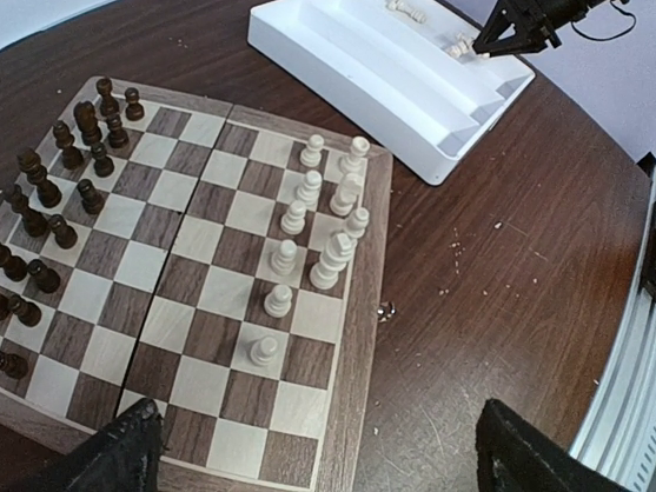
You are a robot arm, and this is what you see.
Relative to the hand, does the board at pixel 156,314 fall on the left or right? The answer is left.
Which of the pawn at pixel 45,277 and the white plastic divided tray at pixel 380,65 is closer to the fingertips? Looks like the pawn.
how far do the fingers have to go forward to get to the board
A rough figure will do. Close to 12 centimetres.
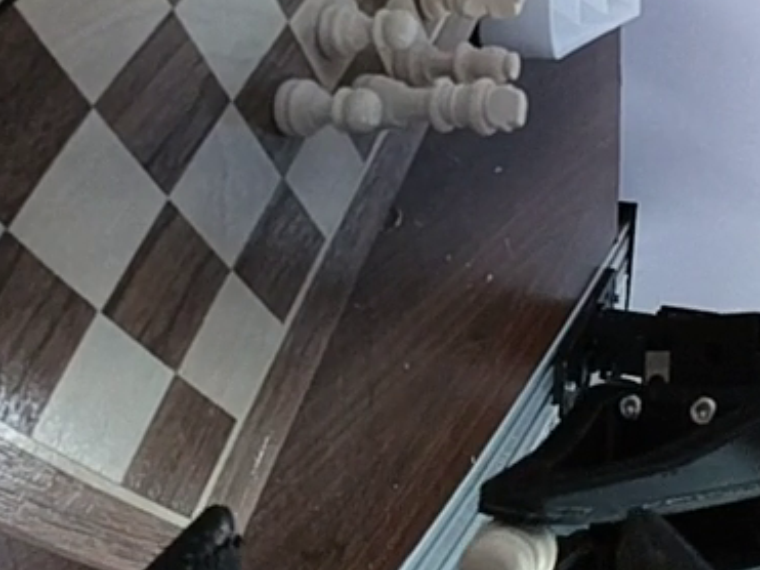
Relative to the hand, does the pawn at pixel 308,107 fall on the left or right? The answer is left.
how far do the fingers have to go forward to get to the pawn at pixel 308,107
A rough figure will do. Close to 11 centimetres.
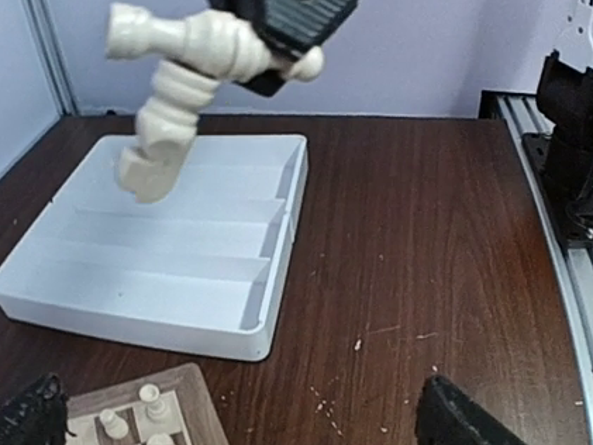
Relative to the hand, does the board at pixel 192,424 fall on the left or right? The answer is left.
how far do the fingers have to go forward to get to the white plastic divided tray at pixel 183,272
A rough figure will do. Close to 29 centimetres.
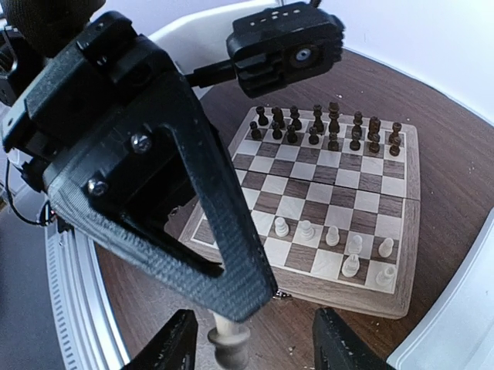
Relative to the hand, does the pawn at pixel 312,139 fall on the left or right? The answer is right.
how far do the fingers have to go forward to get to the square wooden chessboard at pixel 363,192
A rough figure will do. Close to 22 centimetres.
